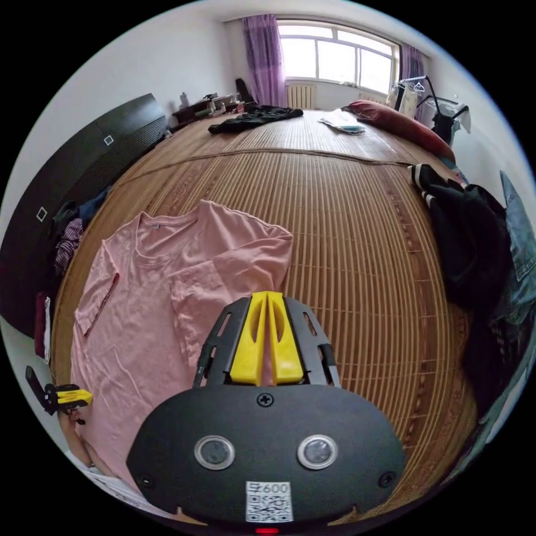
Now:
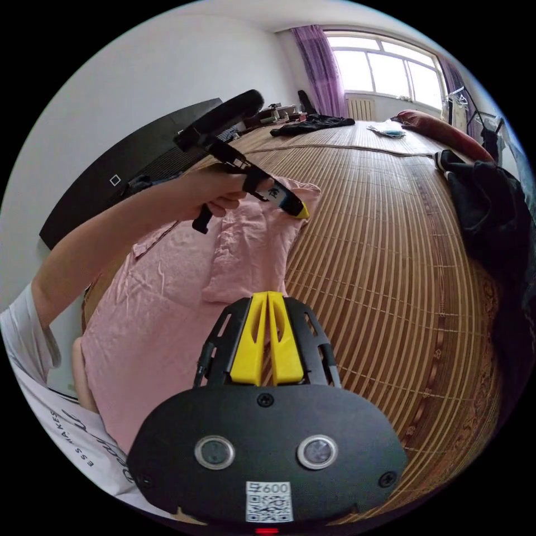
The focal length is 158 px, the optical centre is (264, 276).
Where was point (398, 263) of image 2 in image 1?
[391, 327]
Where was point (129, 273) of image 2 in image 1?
[86, 356]
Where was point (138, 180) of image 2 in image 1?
[64, 210]
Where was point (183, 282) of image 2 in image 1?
[163, 384]
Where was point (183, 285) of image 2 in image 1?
[165, 388]
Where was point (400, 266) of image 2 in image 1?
[392, 329]
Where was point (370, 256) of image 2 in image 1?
[367, 327]
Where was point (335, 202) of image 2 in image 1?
[319, 252]
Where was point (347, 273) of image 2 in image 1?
[349, 353]
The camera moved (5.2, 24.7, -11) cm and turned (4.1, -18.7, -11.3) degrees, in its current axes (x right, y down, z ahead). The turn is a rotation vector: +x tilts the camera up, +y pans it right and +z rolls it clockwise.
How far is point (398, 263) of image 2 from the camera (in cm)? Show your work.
Same point in image 1: (391, 327)
Lens distortion: too large to triangulate
Depth by eye ≈ 29.7 cm
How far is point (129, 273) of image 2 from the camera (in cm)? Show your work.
Same point in image 1: (86, 356)
Lens distortion: too large to triangulate
Depth by eye ≈ 66.8 cm
